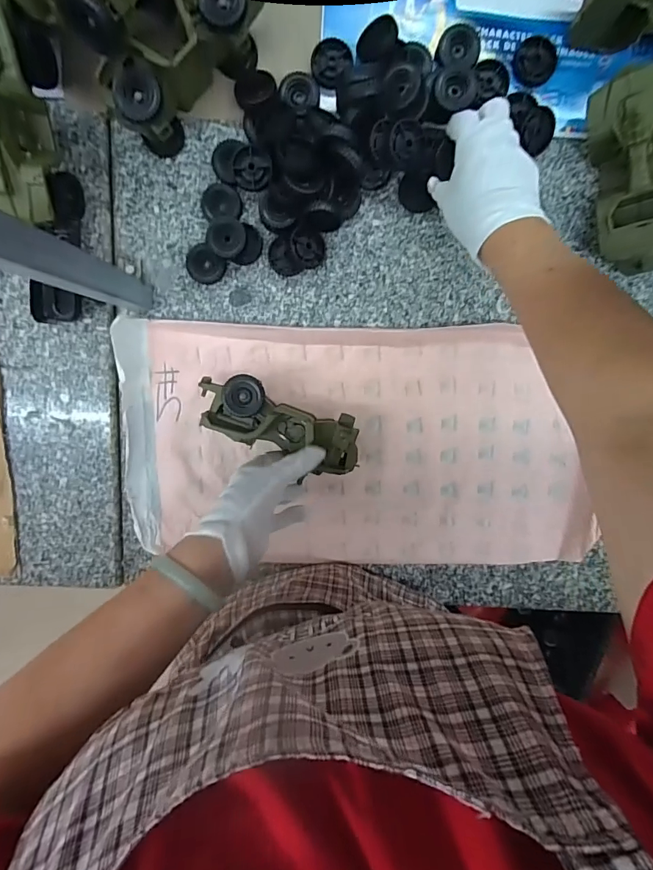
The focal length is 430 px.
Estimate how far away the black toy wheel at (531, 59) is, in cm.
45.6
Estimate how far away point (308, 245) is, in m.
0.468
